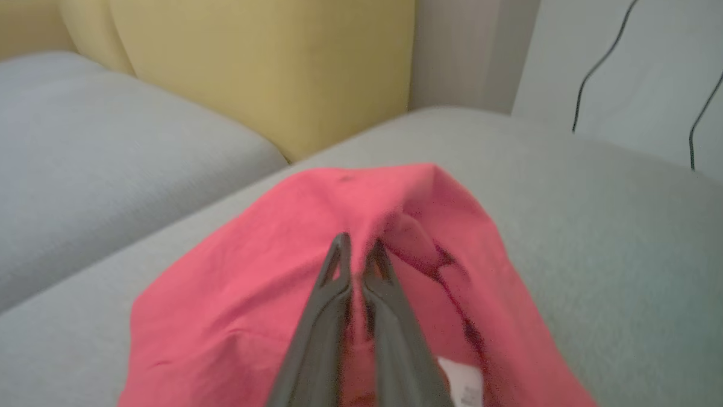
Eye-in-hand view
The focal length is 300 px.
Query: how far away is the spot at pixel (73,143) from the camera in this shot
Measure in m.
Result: Depth: 0.530 m.
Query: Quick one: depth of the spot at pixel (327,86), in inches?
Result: Depth: 20.4 in.
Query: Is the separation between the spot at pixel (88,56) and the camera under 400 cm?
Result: yes
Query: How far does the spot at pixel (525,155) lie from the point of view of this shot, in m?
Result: About 0.431 m.
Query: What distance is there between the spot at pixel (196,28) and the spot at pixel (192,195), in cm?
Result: I get 45.6 cm.
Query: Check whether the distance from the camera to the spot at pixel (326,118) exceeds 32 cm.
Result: yes
